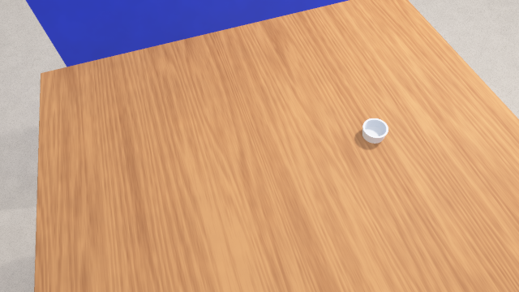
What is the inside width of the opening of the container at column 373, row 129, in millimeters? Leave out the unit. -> 33
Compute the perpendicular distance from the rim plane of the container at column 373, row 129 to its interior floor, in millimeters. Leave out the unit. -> 15
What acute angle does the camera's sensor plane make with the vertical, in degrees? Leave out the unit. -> 55
